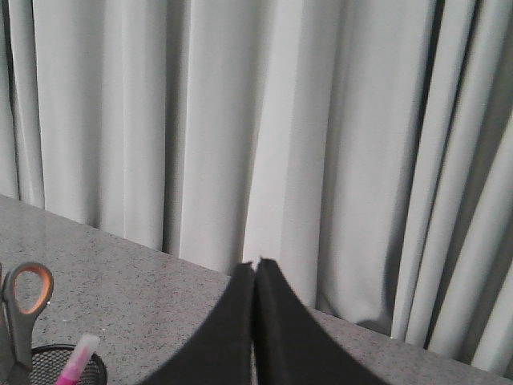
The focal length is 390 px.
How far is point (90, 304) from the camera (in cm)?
53.9
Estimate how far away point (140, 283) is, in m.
0.599
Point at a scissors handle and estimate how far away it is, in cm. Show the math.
Pixel: (22, 320)
Edge pixels: (12, 345), (34, 262)
Size in the image = √((34 - 12)² + (345 - 262)²) = 86 px
Real size ≈ 6.9 cm
Distance = focal length · real size / size in the image = 390 · 6.9 / 86 = 31.3 cm
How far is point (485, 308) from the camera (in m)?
0.546
